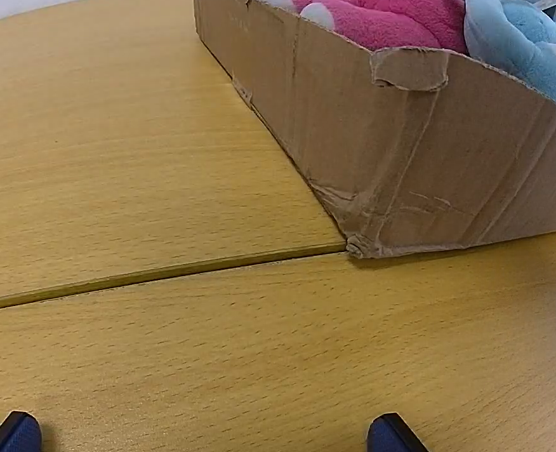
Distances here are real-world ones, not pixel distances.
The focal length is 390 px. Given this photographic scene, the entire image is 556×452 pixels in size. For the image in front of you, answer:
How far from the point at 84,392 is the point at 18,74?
0.333 meters

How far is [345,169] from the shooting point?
0.150 m

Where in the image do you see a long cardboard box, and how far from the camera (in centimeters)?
(432, 143), 12.8 centimeters

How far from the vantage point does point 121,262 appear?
143mm

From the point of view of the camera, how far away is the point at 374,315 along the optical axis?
14.4 cm

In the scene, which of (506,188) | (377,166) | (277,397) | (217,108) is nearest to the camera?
(277,397)

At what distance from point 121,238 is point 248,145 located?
3.65 inches

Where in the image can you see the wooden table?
(83, 169)

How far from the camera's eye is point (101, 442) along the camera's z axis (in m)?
0.092

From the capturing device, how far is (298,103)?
174 millimetres

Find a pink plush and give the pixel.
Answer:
(375, 4)

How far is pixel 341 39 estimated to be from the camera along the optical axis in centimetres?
12.5

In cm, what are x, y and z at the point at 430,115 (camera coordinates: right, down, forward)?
(5.1, -3.8, 12.0)

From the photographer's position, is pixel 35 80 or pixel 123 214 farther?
pixel 35 80

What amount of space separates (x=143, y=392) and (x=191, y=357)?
0.065 feet

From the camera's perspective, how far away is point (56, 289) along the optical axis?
128 mm

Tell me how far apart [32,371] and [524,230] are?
0.802 ft

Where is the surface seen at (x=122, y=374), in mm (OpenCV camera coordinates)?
(-49, 46, 109)

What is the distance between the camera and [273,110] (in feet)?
0.682

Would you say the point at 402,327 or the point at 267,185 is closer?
the point at 402,327

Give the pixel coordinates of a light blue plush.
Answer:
[535, 49]
